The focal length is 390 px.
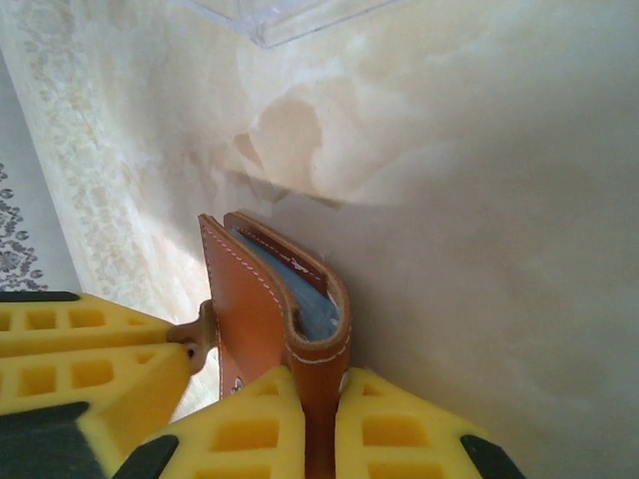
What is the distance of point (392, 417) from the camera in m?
0.070

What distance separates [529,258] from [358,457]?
4.0 centimetres

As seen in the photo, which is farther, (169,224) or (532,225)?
(169,224)

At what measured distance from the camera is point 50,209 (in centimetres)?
51.4

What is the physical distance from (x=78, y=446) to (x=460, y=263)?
0.305ft

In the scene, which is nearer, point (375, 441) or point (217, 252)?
point (375, 441)

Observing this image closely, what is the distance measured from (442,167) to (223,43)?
0.075 m

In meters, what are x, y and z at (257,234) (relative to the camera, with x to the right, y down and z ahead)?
(-0.018, -0.003, 0.116)

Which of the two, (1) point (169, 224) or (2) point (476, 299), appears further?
(1) point (169, 224)

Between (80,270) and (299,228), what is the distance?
0.487 meters

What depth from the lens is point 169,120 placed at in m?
0.151

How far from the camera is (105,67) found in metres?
0.189

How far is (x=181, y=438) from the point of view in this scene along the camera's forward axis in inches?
2.47

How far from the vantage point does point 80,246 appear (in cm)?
43.3

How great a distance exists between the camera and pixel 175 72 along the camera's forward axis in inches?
5.33

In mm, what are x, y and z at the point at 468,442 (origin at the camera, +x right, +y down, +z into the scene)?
(23, 31, 60)

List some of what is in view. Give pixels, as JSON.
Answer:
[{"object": "clear plastic stand", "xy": [291, 15]}]

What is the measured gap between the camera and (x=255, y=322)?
3.96 inches
